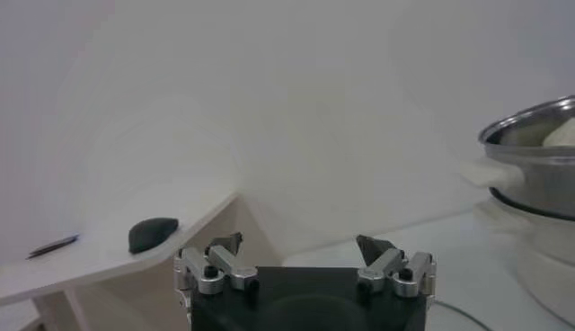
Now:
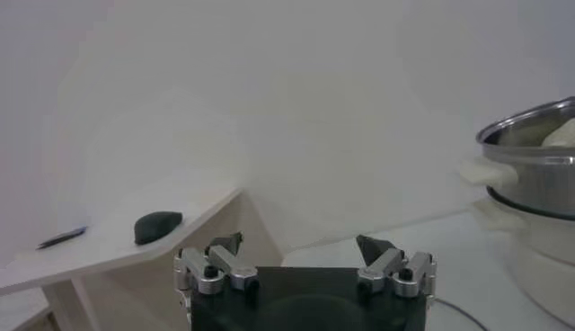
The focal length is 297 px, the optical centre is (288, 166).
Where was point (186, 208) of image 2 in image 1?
[182, 214]
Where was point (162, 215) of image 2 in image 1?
[157, 221]
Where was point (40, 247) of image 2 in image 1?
[31, 256]
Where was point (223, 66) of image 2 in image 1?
[218, 68]
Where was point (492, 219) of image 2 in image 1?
[497, 221]
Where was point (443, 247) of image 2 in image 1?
[444, 249]
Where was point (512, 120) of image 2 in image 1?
[514, 119]
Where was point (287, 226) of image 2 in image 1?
[286, 230]
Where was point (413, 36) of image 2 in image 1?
[410, 36]
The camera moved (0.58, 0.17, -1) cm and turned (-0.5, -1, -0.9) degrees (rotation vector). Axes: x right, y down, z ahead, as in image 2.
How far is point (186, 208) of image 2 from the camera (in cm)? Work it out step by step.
In image 1: (182, 214)
Lens distortion: small
Without the rotation = (182, 214) rotated by (0.5, 1, 0.9) degrees = (187, 209)
Disparity in x = 187 − 186 = 1 px, too small to triangulate
Depth ≈ 66.2 cm
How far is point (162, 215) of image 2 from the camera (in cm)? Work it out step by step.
In image 1: (157, 221)
Lens distortion: small
Without the rotation = (157, 221) rotated by (0.5, 1, 0.9) degrees = (163, 216)
Disparity in x = 163 − 162 = 1 px, too small to triangulate
Depth ≈ 52.0 cm
